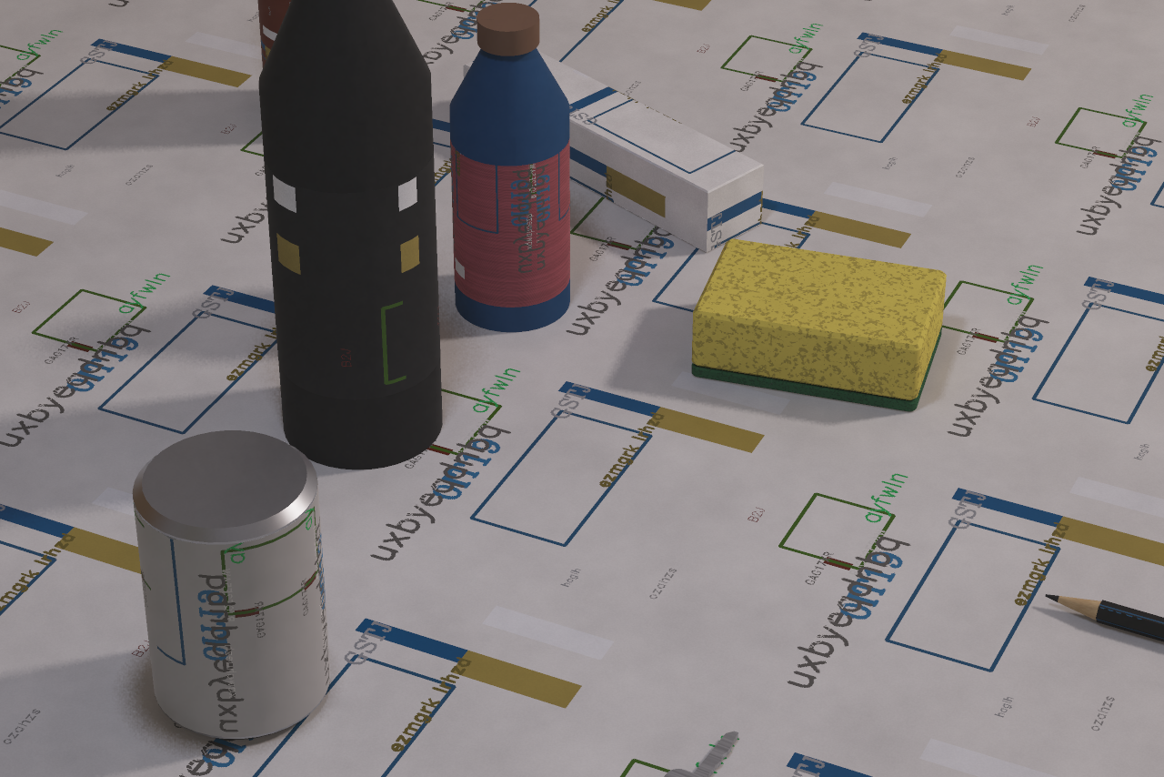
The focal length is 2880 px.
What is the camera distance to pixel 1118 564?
1286 millimetres

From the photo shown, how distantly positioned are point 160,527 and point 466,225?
0.331 m

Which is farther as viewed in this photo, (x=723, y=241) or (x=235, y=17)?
(x=235, y=17)

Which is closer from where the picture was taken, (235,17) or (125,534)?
(125,534)

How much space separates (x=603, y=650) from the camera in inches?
48.67

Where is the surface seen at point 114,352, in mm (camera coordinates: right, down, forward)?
(-231, -18, 1424)

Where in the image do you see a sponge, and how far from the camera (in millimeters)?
(818, 324), 1376 millimeters

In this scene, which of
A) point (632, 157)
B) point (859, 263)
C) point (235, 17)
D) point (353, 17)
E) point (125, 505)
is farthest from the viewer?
point (235, 17)

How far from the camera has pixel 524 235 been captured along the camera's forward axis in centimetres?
140.8

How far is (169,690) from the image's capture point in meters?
1.183

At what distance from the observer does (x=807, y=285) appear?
1.405 m

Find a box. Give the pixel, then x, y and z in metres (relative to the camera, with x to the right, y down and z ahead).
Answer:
(657, 164), at (0.040, -0.117, 1.502)

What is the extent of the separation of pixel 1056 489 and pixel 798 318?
14.9cm

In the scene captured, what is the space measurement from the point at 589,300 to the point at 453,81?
244mm

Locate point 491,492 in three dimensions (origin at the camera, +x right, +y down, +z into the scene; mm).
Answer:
(-42, 48, 1329)

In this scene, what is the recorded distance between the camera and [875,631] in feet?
4.091

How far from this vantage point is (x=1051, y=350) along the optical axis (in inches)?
56.14

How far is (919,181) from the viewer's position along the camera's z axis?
1.561m

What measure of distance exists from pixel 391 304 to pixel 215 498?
0.184 metres
